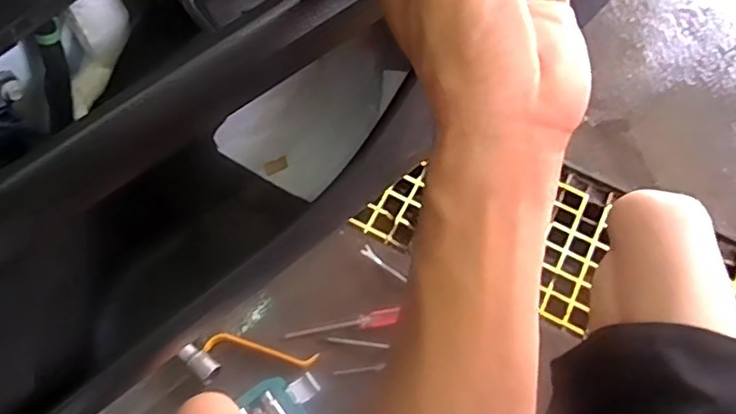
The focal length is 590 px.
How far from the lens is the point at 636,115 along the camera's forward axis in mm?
1078

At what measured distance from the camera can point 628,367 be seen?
0.562 m

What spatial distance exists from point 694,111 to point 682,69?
0.095 meters

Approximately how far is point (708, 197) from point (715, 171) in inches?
1.85

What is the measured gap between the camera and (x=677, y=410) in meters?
0.540

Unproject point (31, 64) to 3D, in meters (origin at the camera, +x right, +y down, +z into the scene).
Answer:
(-0.179, -0.076, 0.315)

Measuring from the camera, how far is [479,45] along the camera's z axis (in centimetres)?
22.0

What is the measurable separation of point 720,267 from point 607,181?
420 millimetres

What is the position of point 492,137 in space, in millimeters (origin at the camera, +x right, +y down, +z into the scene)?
(48, -27, 231)

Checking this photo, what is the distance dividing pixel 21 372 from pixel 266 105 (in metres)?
0.255

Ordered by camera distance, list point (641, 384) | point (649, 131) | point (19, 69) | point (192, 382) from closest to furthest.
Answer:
1. point (19, 69)
2. point (641, 384)
3. point (192, 382)
4. point (649, 131)

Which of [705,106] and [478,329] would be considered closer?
[478,329]

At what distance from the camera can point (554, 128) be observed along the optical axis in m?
0.234

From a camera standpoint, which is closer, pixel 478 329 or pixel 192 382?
pixel 478 329

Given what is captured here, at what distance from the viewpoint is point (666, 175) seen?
3.539 ft

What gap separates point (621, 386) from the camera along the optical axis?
557 mm

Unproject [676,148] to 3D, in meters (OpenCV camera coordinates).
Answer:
(0.554, -0.104, 1.069)

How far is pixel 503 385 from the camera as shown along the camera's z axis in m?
0.279

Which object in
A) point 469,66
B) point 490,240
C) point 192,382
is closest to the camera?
point 469,66

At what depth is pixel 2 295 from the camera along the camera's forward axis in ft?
1.169

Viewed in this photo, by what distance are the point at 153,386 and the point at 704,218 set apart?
72.1cm

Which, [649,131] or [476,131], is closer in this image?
[476,131]

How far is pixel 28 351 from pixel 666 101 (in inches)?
42.14
